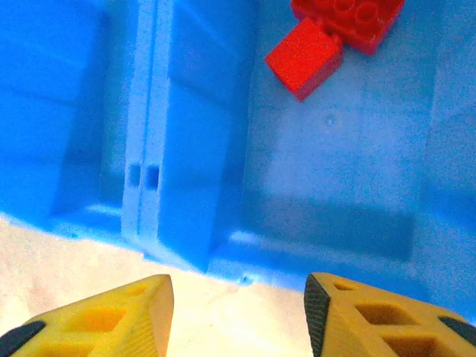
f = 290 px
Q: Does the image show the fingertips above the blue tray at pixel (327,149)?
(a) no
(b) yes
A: (a) no
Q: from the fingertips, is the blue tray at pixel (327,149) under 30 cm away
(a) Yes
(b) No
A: (a) Yes
